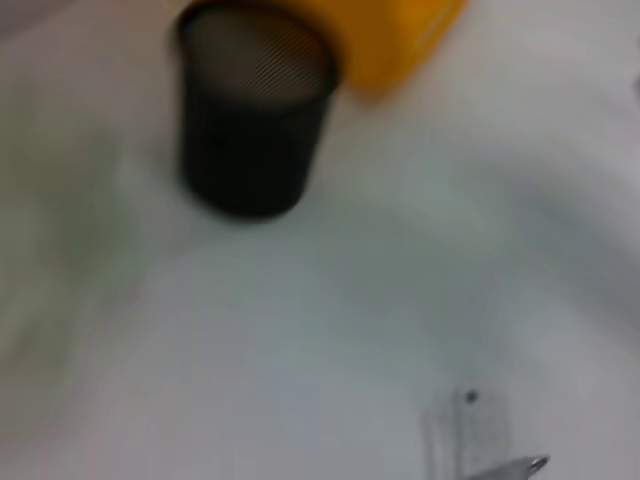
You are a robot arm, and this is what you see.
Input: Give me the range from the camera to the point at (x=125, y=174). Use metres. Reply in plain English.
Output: That's 0.352 meters.
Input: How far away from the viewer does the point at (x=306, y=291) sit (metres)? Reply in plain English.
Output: I'd estimate 0.342 meters.
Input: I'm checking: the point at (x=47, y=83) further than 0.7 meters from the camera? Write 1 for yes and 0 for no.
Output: 0
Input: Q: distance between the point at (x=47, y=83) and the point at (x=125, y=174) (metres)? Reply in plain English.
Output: Approximately 0.079 meters.
